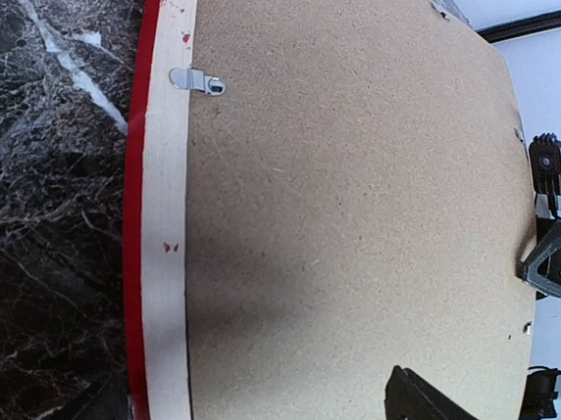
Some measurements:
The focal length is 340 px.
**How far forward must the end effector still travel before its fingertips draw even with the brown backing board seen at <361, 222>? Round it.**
8 cm.

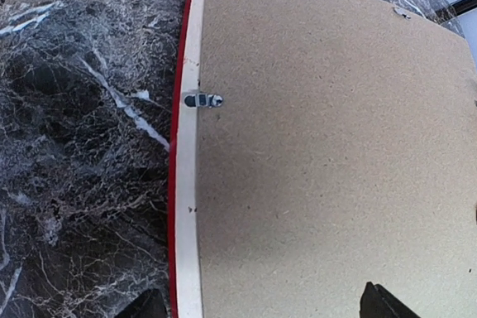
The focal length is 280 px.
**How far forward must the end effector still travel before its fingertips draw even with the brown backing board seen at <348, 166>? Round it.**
10 cm.

